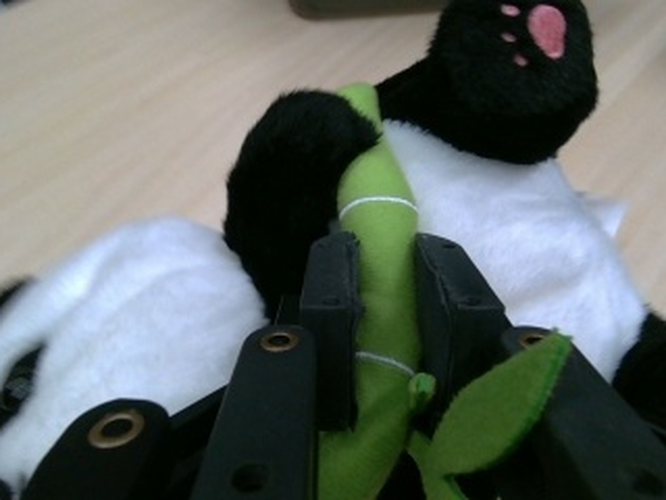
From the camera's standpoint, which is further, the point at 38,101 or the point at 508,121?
the point at 38,101

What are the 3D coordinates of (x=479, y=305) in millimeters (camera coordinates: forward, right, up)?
(78, 26, -10)

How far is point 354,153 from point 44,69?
0.310 meters

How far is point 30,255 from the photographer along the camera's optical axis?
249 mm

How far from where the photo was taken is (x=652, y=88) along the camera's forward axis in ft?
1.005

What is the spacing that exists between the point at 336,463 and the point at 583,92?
0.130m

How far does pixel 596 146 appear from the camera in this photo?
279 mm

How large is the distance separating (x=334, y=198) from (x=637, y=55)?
318 mm

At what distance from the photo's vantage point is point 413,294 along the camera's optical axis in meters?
0.106

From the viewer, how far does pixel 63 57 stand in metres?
0.340

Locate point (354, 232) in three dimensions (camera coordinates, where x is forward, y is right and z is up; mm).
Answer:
(119, 6, 5)

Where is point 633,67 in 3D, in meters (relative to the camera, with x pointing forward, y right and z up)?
(0.318, 0.218, 0.132)

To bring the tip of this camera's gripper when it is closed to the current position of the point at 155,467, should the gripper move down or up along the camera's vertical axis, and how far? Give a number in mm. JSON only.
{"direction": "down", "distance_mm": 20}

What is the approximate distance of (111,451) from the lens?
0.055 m

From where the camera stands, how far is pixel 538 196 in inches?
5.56

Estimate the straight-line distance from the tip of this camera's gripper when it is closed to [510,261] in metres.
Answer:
0.037

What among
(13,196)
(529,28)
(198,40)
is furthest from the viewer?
(198,40)

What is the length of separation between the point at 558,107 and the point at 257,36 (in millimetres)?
273

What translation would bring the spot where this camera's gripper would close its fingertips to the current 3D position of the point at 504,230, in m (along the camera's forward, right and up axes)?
(0.014, 0.036, 0.013)

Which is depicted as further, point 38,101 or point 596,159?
point 38,101

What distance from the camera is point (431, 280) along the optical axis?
9.0 centimetres

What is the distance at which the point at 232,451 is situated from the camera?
0.170ft

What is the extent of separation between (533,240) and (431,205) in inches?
1.21

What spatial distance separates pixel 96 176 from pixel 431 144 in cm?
21.5

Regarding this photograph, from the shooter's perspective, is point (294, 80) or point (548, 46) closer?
point (548, 46)

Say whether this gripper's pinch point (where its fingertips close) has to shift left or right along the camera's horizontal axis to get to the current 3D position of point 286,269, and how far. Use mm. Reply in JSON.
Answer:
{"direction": "left", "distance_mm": 28}

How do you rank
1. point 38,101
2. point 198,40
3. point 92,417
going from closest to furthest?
1. point 92,417
2. point 38,101
3. point 198,40
